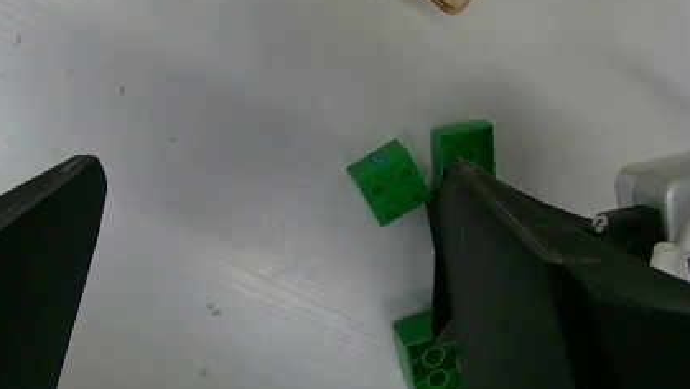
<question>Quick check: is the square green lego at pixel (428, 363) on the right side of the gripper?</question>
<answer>yes</answer>
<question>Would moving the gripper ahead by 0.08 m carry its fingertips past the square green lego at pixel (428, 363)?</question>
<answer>yes</answer>
